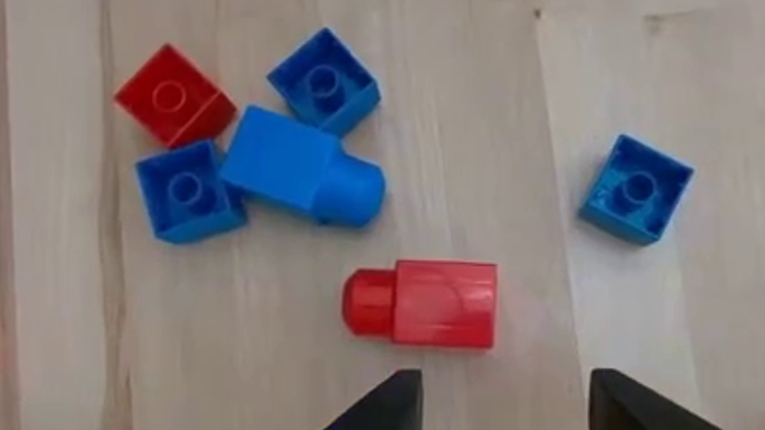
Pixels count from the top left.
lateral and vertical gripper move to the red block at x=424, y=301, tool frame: Left: 18 mm, down: 31 mm.
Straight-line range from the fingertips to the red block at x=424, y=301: 122 mm.
